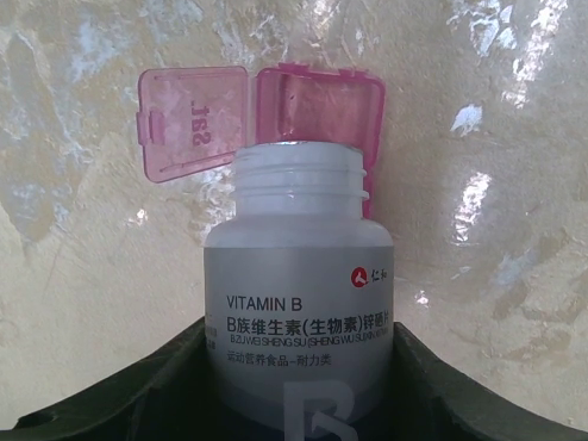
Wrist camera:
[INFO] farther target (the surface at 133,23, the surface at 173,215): The surface at 173,215.
